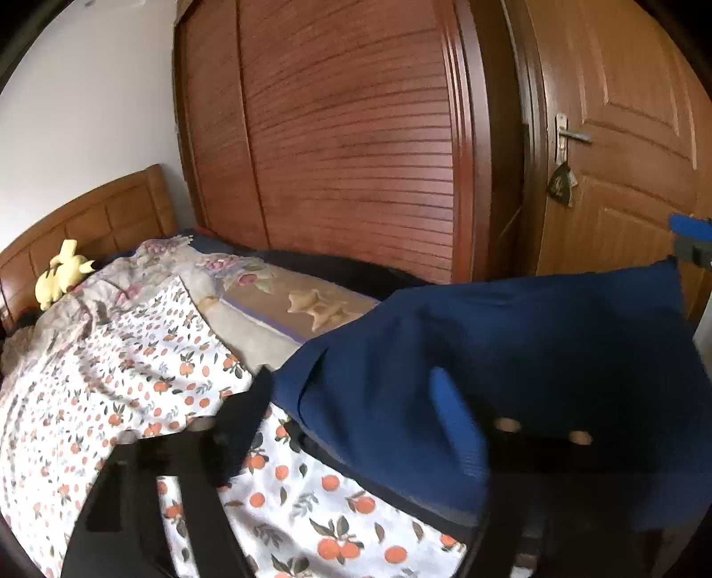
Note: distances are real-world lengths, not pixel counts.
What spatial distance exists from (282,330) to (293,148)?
19.13 inches

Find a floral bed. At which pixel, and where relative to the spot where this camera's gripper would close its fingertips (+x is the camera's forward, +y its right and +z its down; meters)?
(134, 400), offset (0.243, -0.426, 0.162)

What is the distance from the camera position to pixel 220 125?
32.63 inches

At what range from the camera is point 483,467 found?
64mm

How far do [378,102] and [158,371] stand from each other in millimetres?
691

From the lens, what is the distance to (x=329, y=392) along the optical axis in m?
0.189

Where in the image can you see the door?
(623, 156)

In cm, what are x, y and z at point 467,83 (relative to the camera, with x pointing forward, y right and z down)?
(30.7, 17.9, -34.3)

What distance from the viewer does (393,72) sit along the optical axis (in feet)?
1.233

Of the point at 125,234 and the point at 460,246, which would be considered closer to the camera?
the point at 460,246

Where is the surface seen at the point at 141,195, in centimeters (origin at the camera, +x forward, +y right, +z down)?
(124.2, -133.9, -65.1)

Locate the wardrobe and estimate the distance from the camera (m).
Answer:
[347, 147], 0.533 m

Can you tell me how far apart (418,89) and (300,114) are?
0.328 meters

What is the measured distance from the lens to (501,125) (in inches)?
15.42

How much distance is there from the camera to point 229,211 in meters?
1.052

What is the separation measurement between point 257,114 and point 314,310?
0.647 metres

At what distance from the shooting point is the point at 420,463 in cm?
12.2

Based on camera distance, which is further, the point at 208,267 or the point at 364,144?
the point at 208,267

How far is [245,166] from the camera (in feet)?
2.680
